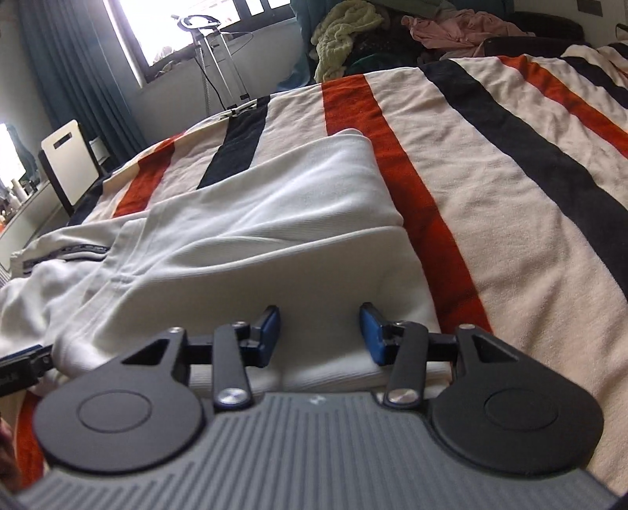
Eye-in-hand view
### Is the separation between the surface at (529, 66) and the camera under 6.8 inches? (Y/N)
N.

### What is the direct line distance between the surface at (284, 106) and the surface at (158, 392)? Say it as you would aloud.
Twenty-two inches.

### What depth does the camera see the surface at (404, 194) at? Say it as you would aloud.
Ten inches.

### Which is the more faraway one, the surface at (347, 451) or the surface at (433, 90)?
The surface at (433, 90).

### Which lies at a shorter distance from the camera: the surface at (284, 106) or the surface at (158, 392)?
The surface at (158, 392).

